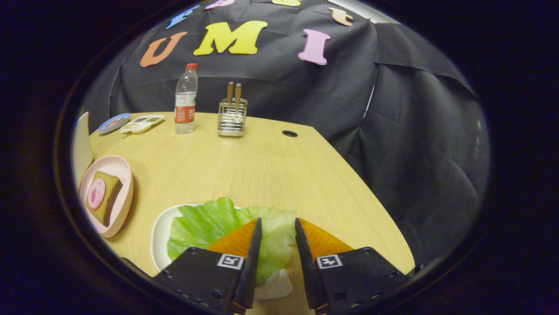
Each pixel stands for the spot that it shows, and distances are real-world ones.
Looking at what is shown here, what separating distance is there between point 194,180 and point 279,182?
0.497 ft

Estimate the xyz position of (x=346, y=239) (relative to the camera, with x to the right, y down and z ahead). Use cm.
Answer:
(9.2, 13.3, 16.0)

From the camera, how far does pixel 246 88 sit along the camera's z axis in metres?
0.585

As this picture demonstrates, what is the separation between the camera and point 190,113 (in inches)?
12.06

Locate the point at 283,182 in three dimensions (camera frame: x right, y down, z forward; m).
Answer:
(0.000, 0.047, 0.257)

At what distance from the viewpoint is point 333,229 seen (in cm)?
17.6

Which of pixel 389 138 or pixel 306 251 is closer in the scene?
pixel 306 251

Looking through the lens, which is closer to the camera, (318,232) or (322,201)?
(318,232)

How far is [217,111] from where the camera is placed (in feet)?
2.030

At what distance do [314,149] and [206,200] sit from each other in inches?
13.60

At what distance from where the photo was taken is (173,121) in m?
0.403

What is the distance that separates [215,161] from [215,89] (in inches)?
20.88

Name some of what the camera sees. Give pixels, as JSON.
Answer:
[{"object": "round pink ham slice", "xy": [96, 193]}, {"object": "blue dish", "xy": [113, 124]}, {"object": "water bottle", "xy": [186, 105]}, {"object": "small divided tray", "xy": [142, 124]}, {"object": "pink plate", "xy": [122, 168]}, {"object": "green lettuce leaf", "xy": [205, 227]}]

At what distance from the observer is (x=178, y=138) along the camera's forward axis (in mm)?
305

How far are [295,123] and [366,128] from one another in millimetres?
407

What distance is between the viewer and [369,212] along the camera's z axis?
22.0 cm

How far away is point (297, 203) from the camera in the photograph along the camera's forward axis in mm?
216
